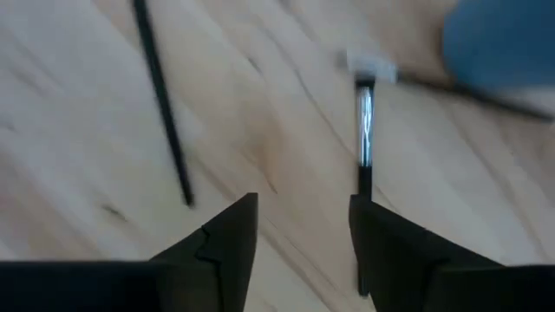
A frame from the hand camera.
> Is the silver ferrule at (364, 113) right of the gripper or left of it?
My answer: right.
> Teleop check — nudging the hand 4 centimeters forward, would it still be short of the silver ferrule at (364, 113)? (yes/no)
Yes.
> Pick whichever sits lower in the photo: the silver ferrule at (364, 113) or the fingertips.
In the photo, the fingertips appear lower than the silver ferrule at (364, 113).
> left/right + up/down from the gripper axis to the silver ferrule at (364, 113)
It's 4.1 centimeters to the right and 2.2 centimeters up in the gripper's frame.
